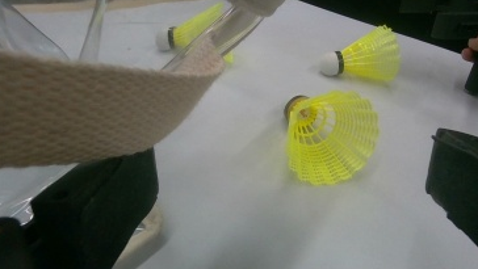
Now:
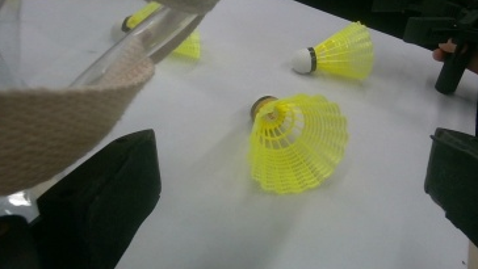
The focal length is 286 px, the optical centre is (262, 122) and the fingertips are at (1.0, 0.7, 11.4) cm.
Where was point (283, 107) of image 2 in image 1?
[315, 105]
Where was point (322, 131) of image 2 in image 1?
[353, 127]
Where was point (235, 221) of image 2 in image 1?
[274, 207]
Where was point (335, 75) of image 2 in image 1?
[361, 77]
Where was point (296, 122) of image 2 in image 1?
[327, 119]
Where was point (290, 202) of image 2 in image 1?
[324, 192]
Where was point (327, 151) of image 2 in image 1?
[358, 146]
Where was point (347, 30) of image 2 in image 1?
[373, 34]
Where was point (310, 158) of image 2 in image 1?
[342, 152]
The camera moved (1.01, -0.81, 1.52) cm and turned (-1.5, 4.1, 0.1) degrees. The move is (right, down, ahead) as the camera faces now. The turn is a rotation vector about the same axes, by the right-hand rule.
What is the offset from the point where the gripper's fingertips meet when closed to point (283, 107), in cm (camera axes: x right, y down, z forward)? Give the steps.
Match in image 1: (315, 105)
Lens distortion: small
Corrected for the turn = (315, 105) rotated by (1.5, -4.1, -0.1) degrees = (294, 98)
Shift in x = 294 - 283 = 11 px
Pixels from centre = 294 - 262 = 32 px
Depth = (focal length · move right - pixels from centre · move ahead) / shift = (286 · 1.01 - 32 · 1.52) / 11 = (288.86 - 48.64) / 11 = 240.22 / 11 = 21.8 cm
Right of the camera = (x - centre x) · depth / focal length = (283 - 262) · 21.8 / 286 = 1.6 cm
Down from the camera = (y - centre y) · depth / focal length = (107 - 122) · 21.8 / 286 = -1.1 cm
From the fingertips = (right, down, depth) - fingertips = (1.6, -1.1, 21.8) - (1.0, 0.7, 11.4) = (0.6, -1.8, 10.4) cm
Between the fingers? no
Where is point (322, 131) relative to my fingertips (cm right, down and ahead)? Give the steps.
Match in image 1: (353, 127)
Lens distortion: small
Corrected for the turn = (353, 127) rotated by (1.5, -4.1, -0.1) degrees = (331, 119)
Shift in y = 119 - 131 = -12 px
Pixels from centre = 119 - 122 = -3 px
Depth = (focal length · move down - pixels from centre · move ahead) / shift = (286 · (-0.81) - (-3) · 1.52) / (-12) = (-231.66 - (-4.56)) / (-12) = -227.1 / (-12) = 18.9 cm
Right of the camera = (x - centre x) · depth / focal length = (322 - 262) · 18.9 / 286 = 4.0 cm
Down from the camera = (y - centre y) · depth / focal length = (131 - 122) · 18.9 / 286 = 0.6 cm
From the fingertips = (right, down, depth) - fingertips = (4.0, 0.6, 18.9) - (1.0, 0.7, 11.4) = (3.0, -0.1, 7.5) cm
Between the fingers? no
